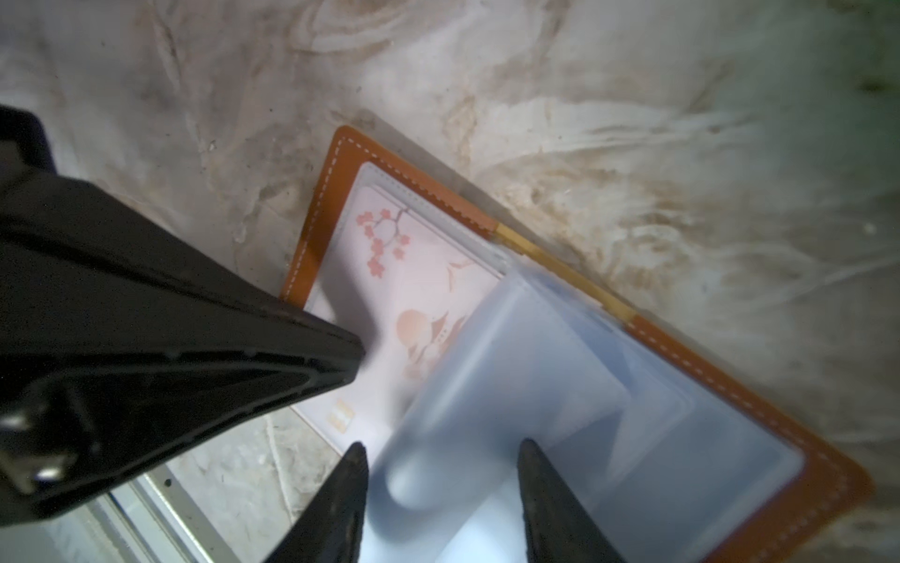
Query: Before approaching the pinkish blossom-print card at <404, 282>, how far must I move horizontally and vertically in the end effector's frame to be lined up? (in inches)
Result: Left by 0.4 in, up by 1.6 in.
